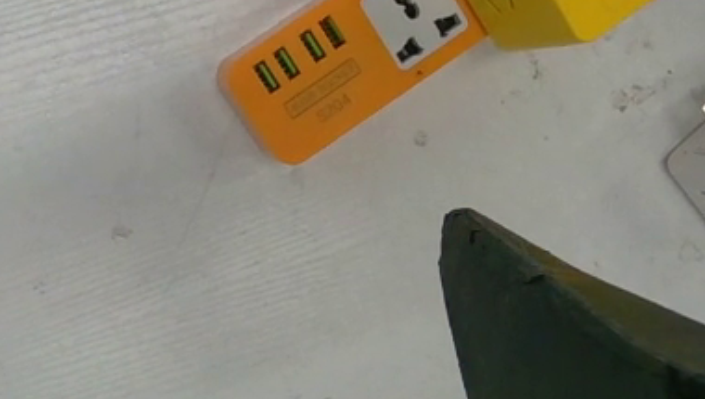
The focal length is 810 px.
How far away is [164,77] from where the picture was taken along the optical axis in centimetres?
32.8

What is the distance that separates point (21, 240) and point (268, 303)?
11.0 cm

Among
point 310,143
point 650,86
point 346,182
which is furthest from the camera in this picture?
point 650,86

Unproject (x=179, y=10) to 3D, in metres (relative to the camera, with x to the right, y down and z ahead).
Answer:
(-0.073, -0.079, 0.325)

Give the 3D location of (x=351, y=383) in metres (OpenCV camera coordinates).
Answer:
(-0.002, 0.082, 0.372)

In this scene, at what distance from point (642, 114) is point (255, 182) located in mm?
181

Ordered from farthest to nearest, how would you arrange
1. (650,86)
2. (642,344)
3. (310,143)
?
1. (650,86)
2. (310,143)
3. (642,344)

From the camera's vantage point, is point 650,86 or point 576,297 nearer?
point 576,297

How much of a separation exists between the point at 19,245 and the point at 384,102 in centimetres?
16.3

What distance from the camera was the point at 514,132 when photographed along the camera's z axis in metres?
0.373

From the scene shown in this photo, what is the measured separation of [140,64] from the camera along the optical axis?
0.325 meters

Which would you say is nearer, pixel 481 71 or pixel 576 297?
pixel 576 297

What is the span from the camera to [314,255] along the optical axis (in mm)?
358

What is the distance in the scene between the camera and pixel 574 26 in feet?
0.885

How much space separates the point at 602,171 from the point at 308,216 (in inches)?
5.41

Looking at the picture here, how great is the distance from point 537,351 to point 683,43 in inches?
12.56

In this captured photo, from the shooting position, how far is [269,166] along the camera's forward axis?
13.63 inches

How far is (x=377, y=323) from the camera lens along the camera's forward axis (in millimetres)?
371

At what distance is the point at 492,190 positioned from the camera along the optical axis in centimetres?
37.5

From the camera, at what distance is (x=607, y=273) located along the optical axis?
0.396m

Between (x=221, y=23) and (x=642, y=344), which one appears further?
(x=221, y=23)

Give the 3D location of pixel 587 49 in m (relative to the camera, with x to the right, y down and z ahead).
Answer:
(0.104, -0.068, 0.376)

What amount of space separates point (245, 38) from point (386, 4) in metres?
0.063
